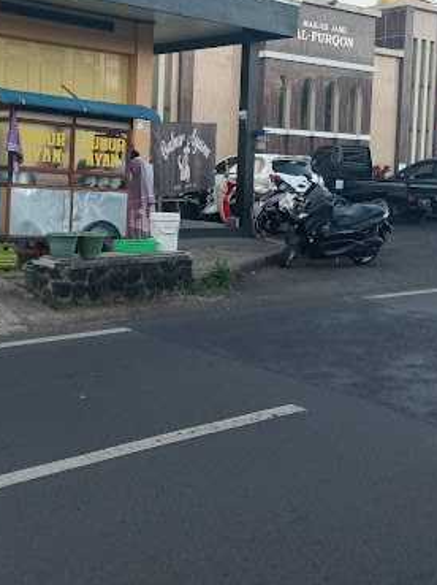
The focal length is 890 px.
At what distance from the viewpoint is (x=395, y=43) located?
41.0 metres

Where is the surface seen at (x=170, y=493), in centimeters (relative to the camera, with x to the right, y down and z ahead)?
(-24, 100, 459)

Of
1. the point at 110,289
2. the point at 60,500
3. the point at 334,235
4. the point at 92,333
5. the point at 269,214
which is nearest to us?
the point at 60,500

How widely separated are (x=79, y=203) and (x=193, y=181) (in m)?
12.2

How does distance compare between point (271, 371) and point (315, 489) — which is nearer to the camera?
point (315, 489)

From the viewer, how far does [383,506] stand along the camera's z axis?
4456 mm

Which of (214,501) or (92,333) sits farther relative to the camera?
(92,333)

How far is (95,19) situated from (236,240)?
4.72 meters

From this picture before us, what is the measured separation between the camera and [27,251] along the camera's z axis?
12.2 meters

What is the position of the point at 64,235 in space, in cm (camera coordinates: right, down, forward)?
(-176, -65, 1020)

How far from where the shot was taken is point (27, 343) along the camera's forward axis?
8.11 metres

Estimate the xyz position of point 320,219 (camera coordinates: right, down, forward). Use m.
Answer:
(1.63, -1.16, 14.17)

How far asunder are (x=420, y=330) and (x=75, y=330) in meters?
3.43

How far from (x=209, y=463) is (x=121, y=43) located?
12.3m

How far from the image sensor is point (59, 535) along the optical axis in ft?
13.4

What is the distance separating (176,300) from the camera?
1072 centimetres

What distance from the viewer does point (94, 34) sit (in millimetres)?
15512

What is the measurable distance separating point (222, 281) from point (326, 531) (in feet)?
25.5

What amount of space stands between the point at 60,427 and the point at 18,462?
623 mm

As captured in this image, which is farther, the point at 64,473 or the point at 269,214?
the point at 269,214

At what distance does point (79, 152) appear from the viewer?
1260cm

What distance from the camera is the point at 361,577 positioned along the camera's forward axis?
3736mm

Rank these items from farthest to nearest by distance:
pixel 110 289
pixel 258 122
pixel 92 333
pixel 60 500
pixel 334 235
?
pixel 258 122, pixel 334 235, pixel 110 289, pixel 92 333, pixel 60 500
